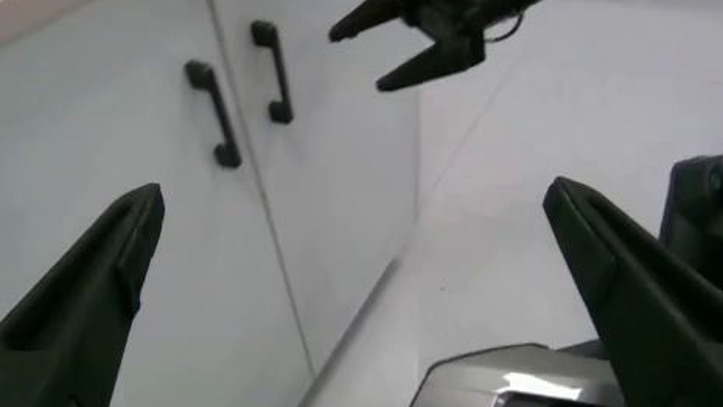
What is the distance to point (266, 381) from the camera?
2.140 feet

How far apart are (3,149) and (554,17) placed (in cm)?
198.3

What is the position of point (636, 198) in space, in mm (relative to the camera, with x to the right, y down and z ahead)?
(657, -11, 1285)

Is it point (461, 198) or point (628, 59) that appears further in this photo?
point (628, 59)

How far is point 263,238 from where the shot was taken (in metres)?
0.56

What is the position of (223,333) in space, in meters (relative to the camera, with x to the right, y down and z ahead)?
(-0.151, 0.141, 0.540)

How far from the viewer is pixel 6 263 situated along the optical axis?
12.18 inches

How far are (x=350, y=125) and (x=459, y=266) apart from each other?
546mm

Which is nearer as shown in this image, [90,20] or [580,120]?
[90,20]

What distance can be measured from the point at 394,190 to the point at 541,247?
45.5cm

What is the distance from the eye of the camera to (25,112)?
0.30 meters

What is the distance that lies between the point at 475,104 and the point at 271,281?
1110mm

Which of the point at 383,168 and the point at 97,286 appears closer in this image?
the point at 97,286

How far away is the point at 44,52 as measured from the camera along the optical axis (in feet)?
0.98

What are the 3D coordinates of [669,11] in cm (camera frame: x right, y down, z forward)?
(110.8, -69.3, 197.6)

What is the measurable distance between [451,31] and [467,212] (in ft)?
2.75

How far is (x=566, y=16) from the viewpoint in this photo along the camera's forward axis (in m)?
1.95

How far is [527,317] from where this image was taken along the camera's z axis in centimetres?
103.0

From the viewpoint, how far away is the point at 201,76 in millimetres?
407

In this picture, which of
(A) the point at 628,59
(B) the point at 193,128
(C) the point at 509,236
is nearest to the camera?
(B) the point at 193,128

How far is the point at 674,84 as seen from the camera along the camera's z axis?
163.9 centimetres

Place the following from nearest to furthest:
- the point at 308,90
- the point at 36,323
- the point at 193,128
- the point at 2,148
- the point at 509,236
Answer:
the point at 36,323
the point at 2,148
the point at 193,128
the point at 308,90
the point at 509,236

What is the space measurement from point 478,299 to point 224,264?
2.222 ft
